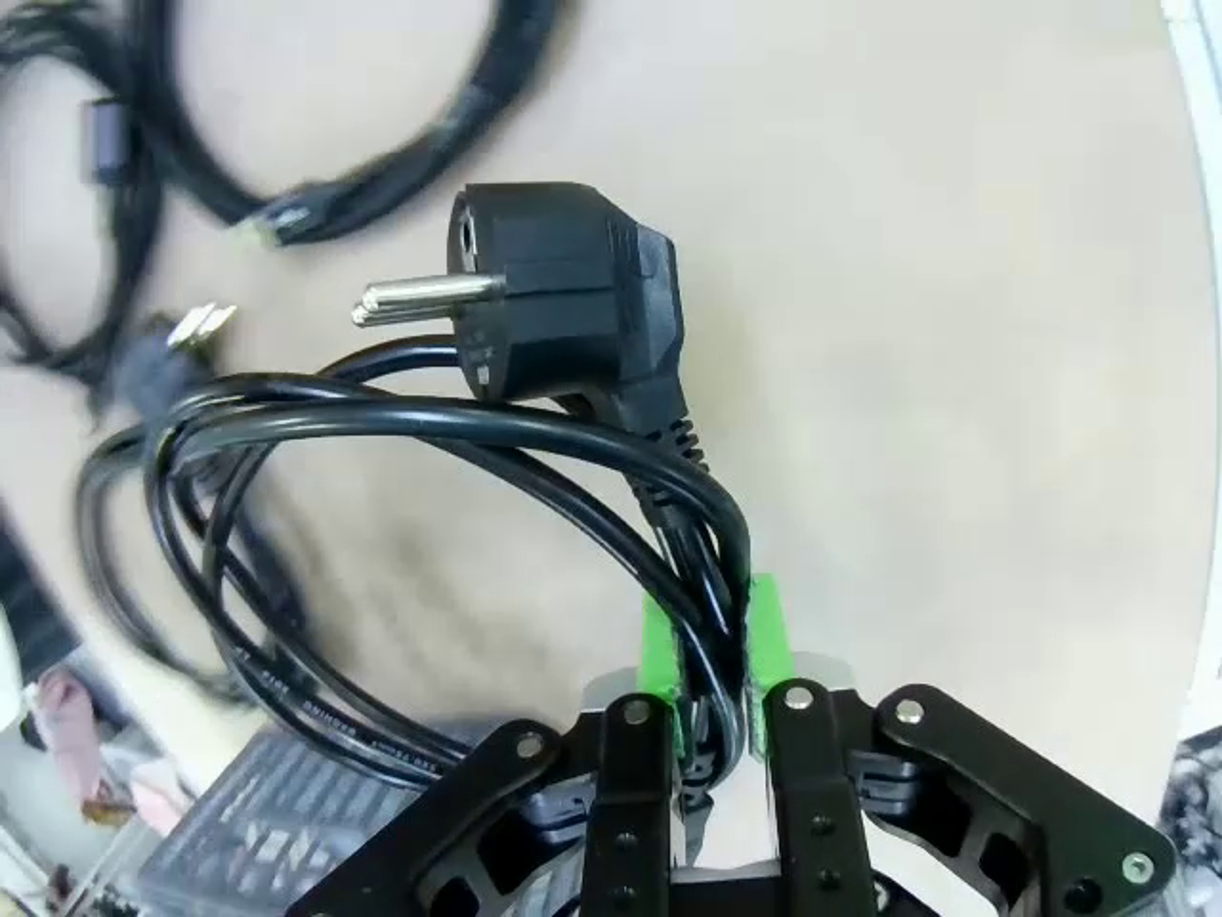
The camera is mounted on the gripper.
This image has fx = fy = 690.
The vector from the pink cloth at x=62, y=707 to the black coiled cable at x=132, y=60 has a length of 292cm.
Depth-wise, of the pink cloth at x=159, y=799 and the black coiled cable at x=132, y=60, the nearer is the black coiled cable.
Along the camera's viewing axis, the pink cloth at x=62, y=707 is 200cm out.
